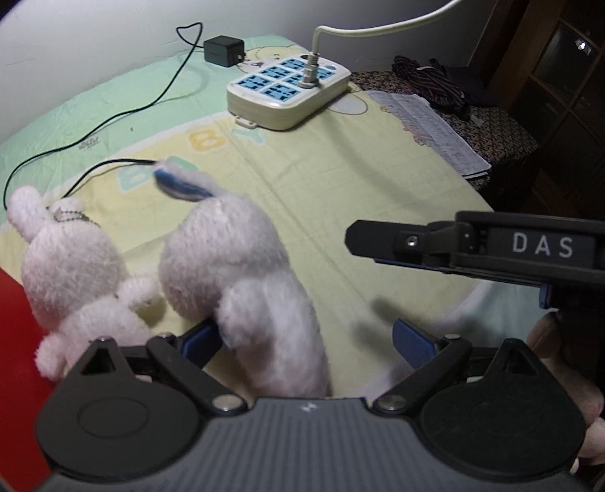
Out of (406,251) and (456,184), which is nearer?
(406,251)

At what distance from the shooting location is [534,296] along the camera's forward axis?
0.230 m

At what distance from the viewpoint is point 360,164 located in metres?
0.278

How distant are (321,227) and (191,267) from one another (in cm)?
13.3

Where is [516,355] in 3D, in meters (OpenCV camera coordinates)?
(0.070, 0.035, 0.073)

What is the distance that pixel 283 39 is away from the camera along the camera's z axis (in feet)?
1.429

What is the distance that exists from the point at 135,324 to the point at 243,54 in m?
0.422

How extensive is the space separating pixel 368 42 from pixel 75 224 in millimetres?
786

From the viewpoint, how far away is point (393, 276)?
0.715 ft

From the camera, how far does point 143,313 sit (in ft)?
0.560

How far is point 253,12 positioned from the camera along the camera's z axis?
15.44 inches

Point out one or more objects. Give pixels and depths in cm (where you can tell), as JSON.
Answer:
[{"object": "cream power strip", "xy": [287, 91], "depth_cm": 27.7}, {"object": "black charger", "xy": [223, 51], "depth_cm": 33.7}, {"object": "red box", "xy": [11, 322]}, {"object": "yellow-green baby mat", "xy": [378, 197], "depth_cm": 25.9}]

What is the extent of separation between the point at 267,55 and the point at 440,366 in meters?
0.503

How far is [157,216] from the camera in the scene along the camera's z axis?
21.2 centimetres

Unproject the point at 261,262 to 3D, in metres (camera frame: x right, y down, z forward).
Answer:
(-0.022, 0.005, 0.123)

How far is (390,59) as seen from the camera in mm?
693

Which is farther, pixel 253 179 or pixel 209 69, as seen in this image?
pixel 209 69

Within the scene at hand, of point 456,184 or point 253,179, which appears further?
point 456,184
